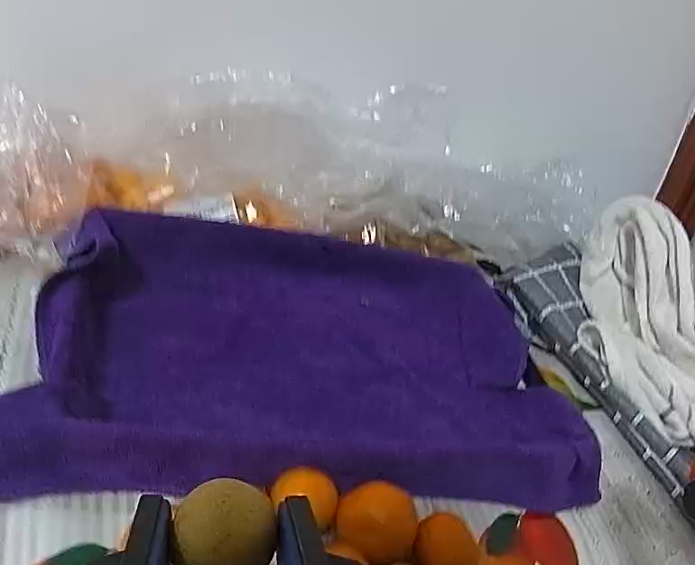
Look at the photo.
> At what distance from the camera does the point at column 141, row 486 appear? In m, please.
0.244 meters.
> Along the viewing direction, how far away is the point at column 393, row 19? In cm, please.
48.4 centimeters.
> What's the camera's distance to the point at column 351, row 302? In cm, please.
44.1 centimeters.
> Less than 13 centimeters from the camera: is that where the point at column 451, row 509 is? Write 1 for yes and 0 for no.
0
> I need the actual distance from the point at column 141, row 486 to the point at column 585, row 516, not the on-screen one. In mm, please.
294 millimeters.
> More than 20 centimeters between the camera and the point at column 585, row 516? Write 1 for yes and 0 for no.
1
